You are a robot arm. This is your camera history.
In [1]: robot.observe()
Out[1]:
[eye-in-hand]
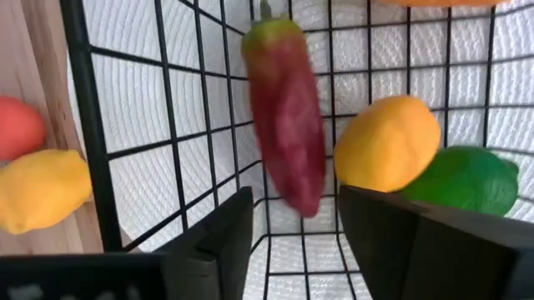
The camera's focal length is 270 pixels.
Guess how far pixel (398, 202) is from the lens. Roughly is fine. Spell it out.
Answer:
eight centimetres
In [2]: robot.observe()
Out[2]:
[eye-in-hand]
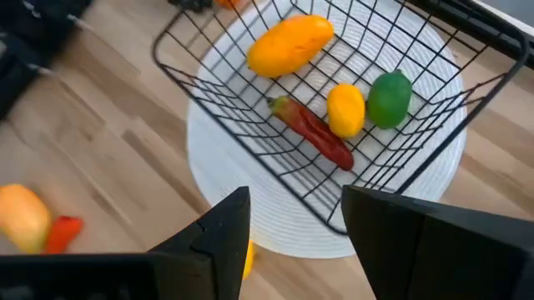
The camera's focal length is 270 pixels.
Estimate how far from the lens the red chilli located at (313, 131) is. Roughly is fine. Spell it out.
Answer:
thirty-three centimetres
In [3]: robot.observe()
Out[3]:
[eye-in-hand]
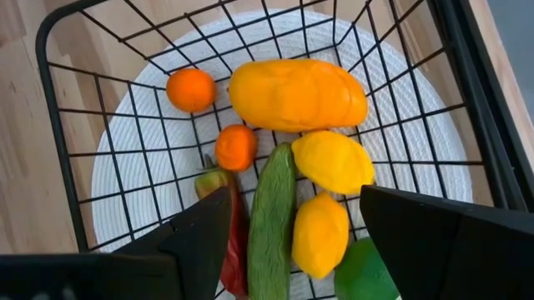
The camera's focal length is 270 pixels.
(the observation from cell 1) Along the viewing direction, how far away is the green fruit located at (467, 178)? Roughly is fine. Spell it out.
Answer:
fifteen centimetres
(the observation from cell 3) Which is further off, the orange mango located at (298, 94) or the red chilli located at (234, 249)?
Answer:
the red chilli
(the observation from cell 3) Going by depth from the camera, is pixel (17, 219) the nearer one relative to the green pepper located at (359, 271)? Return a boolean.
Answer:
false
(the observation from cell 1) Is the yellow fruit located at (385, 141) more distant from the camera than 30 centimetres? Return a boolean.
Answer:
false
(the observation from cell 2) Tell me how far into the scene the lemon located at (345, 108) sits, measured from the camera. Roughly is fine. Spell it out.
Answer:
thirty-one centimetres
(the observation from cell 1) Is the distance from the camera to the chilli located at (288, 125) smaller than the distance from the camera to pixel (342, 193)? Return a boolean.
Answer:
false
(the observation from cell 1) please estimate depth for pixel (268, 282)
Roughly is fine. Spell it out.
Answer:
twenty-one centimetres
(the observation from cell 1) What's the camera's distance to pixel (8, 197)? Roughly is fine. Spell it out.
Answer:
seventeen centimetres
